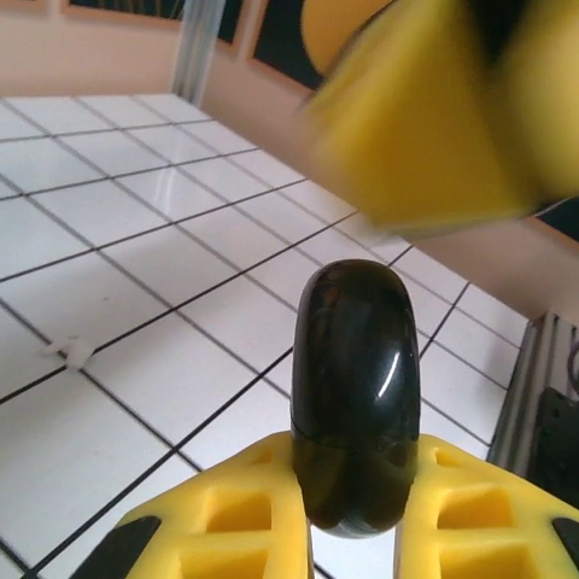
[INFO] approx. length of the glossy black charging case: 4.6 cm.
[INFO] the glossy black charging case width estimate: 2.0 cm.
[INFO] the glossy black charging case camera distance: 6.9 cm.
